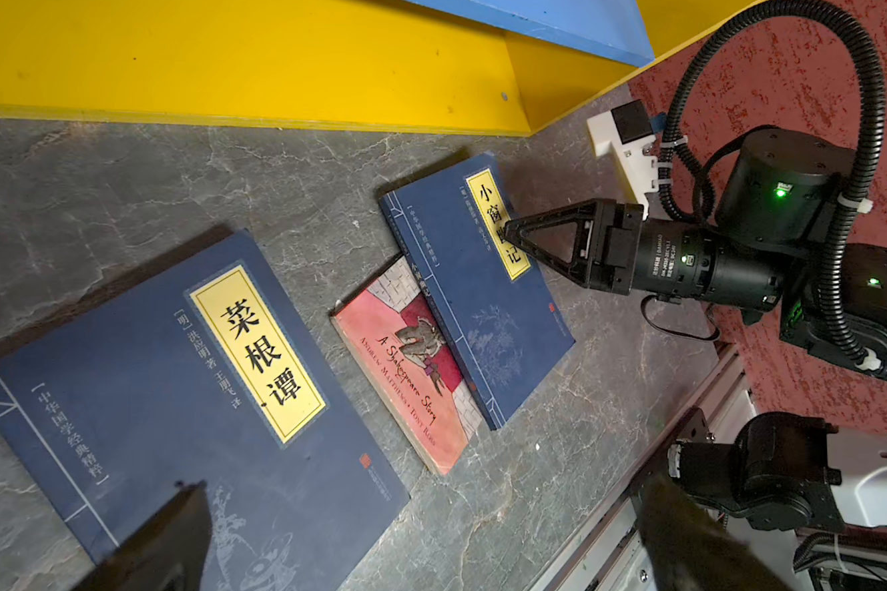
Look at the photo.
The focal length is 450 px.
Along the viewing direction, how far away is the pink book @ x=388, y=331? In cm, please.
31.5 centimetres.
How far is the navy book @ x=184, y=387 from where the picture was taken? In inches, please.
That's 8.9 inches.
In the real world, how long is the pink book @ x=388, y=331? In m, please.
About 0.129 metres.
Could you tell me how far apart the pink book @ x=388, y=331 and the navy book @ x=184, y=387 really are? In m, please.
I'd say 0.131 metres.
